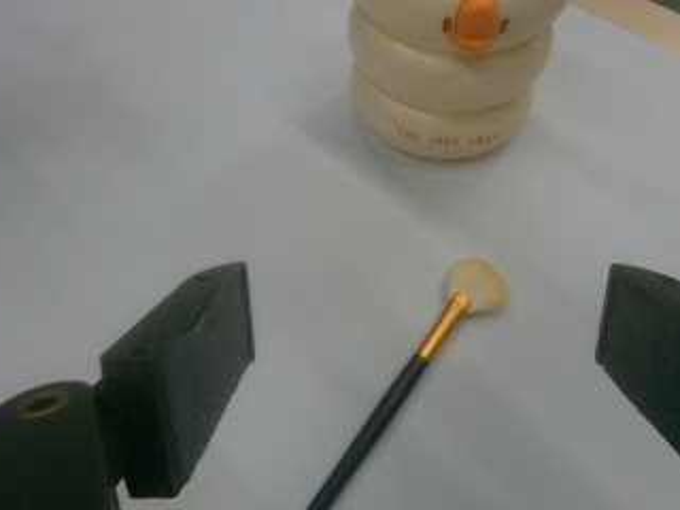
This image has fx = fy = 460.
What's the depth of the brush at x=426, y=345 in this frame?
18.9 centimeters.
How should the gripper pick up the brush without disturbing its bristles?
Grasp it by the handle.
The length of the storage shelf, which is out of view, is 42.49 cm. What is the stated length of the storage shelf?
42.49 cm
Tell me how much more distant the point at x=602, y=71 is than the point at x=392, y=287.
7.8 centimeters.
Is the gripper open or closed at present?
It is open.
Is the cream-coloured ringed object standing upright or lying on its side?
The cream-coloured ringed object is standing upright.
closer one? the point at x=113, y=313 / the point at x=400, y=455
The point at x=400, y=455.
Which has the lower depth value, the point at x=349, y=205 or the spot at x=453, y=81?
The spot at x=453, y=81.
